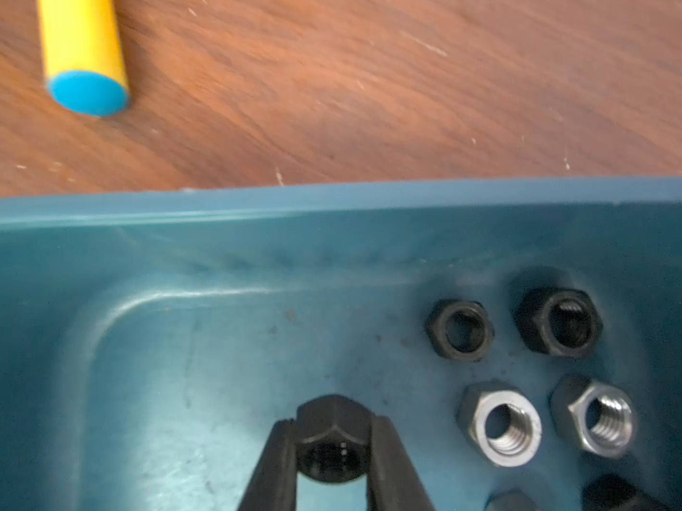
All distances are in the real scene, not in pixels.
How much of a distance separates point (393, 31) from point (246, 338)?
0.482ft

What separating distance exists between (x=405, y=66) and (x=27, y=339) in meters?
0.177

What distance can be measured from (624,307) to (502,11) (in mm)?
136

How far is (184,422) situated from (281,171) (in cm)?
10.3

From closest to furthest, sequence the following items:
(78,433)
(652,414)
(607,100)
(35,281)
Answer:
(35,281)
(78,433)
(652,414)
(607,100)

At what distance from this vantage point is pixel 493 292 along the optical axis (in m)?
0.137

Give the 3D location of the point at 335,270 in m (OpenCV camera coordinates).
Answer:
(-0.002, 0.005, 0.127)

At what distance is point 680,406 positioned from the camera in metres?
0.125

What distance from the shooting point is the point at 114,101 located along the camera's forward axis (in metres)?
0.126

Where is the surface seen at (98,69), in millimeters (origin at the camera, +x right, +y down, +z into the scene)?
(-94, -67, 118)

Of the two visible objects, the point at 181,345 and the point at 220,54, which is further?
the point at 220,54

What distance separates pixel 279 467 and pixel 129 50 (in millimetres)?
172

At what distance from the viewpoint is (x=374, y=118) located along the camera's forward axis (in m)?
0.148

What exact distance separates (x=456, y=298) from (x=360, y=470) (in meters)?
0.073

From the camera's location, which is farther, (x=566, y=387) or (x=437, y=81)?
(x=437, y=81)

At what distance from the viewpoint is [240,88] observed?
5.67 inches

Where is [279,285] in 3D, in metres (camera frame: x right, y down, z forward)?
(-0.025, 0.011, 0.129)

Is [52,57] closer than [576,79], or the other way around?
[52,57]

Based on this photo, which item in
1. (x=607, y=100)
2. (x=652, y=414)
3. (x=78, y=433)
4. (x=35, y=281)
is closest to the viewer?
(x=35, y=281)

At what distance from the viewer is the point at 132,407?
0.118 meters

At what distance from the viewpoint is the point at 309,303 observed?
13.0 centimetres

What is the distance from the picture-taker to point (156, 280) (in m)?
0.120

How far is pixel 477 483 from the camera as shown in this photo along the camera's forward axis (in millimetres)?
127
